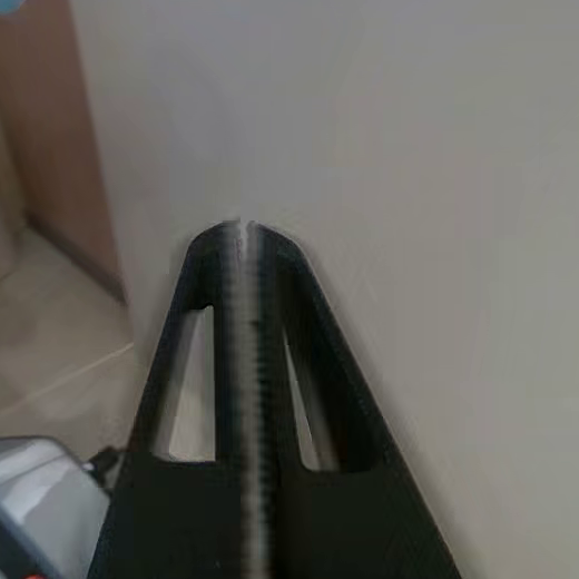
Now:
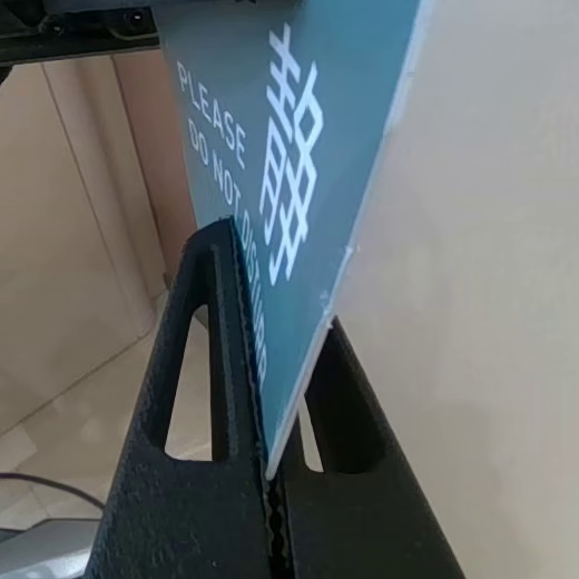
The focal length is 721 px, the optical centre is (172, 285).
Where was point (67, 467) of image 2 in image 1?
out of view
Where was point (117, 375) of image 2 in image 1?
out of view
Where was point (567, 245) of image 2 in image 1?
[383, 115]
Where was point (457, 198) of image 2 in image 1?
[291, 84]
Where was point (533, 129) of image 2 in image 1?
[349, 9]
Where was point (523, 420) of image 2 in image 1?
[360, 289]
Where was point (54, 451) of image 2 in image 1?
out of view
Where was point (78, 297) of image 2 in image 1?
out of view
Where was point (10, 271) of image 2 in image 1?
out of view
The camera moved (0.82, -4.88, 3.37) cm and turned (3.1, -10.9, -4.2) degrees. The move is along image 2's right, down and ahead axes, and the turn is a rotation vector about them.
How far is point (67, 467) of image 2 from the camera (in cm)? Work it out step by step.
Same point in image 1: out of view, so can't triangulate
Estimated depth: about 107.0 cm
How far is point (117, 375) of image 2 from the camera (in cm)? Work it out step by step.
Same point in image 1: out of view, so can't triangulate
Estimated depth: about 114.2 cm
